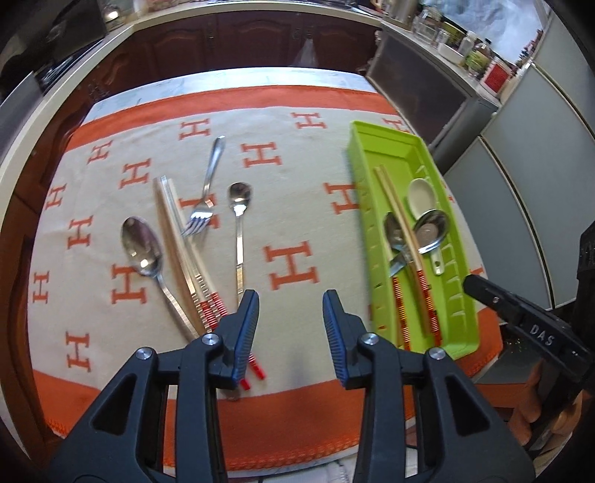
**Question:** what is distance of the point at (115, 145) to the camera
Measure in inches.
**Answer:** 11.1 in

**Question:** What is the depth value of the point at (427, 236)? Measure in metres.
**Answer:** 0.251 m

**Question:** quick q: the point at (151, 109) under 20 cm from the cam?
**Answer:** no

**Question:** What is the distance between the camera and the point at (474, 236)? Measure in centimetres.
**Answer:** 60.1 cm

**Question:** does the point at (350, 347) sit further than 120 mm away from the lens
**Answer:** no

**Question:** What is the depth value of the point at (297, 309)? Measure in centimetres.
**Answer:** 22.1 cm

